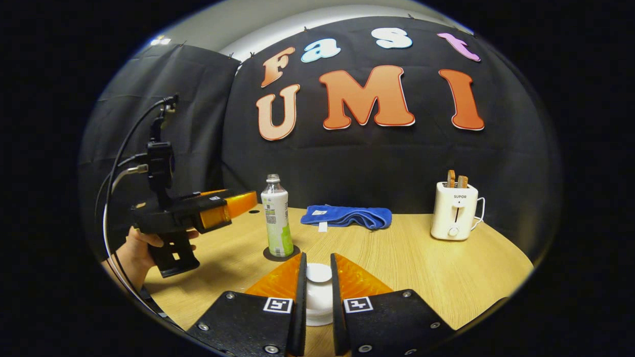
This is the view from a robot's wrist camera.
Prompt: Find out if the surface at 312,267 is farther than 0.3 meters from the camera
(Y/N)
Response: N

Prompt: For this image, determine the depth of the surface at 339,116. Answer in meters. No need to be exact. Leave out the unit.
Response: 0.60

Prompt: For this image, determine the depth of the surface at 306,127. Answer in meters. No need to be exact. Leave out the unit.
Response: 0.67

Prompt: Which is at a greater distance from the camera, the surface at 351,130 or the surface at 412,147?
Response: surface at 351,130

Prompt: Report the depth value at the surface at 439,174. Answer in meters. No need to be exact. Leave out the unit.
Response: 0.46

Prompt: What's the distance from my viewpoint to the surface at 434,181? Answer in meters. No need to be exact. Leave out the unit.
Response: 0.47

